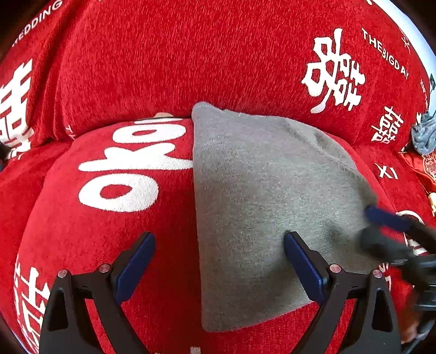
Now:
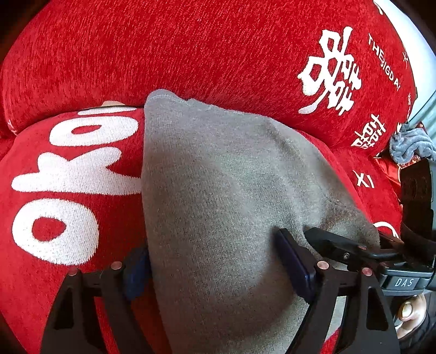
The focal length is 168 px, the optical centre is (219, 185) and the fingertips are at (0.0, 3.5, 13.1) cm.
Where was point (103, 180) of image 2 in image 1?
[162, 161]
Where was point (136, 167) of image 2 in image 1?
[187, 154]
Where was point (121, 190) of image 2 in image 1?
[177, 167]
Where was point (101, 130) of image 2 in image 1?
[157, 132]
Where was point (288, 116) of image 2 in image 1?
[304, 117]
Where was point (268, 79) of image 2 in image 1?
[278, 88]
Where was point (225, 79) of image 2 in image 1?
[246, 92]
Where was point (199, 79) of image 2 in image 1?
[227, 93]
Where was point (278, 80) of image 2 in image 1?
[286, 87]
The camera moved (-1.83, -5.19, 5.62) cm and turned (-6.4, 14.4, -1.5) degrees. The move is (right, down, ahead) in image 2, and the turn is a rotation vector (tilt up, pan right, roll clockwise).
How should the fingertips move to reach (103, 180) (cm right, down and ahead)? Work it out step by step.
In image 1: (162, 161)
Lens distortion: large, but it has little effect on this depth
Corrected for the turn = (162, 161) rotated by (6.4, -14.4, 1.5) degrees = (108, 134)
Disparity in y = 134 - 180 = -46 px
Pixels from centre = 134 - 185 = -51 px
Depth = (focal length * move down - pixels from centre * move ahead) / disparity = (168 * (-5.19) - (-51) * 5.62) / (-46) = (-871.92 - (-286.62)) / (-46) = -585.3 / (-46) = 12.7 cm
Right of the camera ~ -10.6 cm
Down from the camera ~ -0.5 cm
From the fingertips = (right, down, depth) - fingertips = (-10.6, -0.5, 12.7) - (0.0, 3.5, 13.1) = (-10.6, -4.0, -0.4) cm
Between the fingers? no
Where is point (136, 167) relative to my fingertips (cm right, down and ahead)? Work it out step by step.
In image 1: (187, 154)
Lens distortion: small
Corrected for the turn = (187, 154) rotated by (6.4, -14.4, 1.5) degrees = (139, 129)
Disparity in y = 129 - 167 = -38 px
Pixels from centre = 129 - 185 = -56 px
Depth = (focal length * move down - pixels from centre * move ahead) / disparity = (168 * (-5.19) - (-56) * 5.62) / (-38) = (-871.92 - (-314.72)) / (-38) = -557.2 / (-38) = 14.7 cm
Right of the camera ~ -8.0 cm
Down from the camera ~ -1.7 cm
From the fingertips = (right, down, depth) - fingertips = (-8.0, -1.7, 14.7) - (0.0, 3.5, 13.1) = (-8.0, -5.2, 1.6) cm
Between the fingers? no
